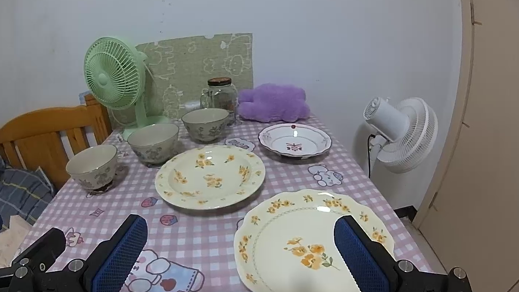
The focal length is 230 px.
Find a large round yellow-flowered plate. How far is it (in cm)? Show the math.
Location: (210, 176)
Opposite edges: (155, 186), (265, 169)
Size in the image = sqrt((265 - 155)^2 + (186 - 169)^2) = 111 px
True size: about 20.0 cm
Distance = focal length * true size / size in the image = 230 * 20.0 / 111 = 41.4 cm
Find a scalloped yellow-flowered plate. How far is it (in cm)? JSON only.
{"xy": [310, 253], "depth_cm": 27.3}
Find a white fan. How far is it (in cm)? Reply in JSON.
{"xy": [405, 134], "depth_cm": 60.0}
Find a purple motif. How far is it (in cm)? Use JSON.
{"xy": [96, 212], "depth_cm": 35.6}
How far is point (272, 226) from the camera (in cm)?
31.1
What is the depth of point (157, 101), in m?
0.748
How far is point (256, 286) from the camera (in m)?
0.213
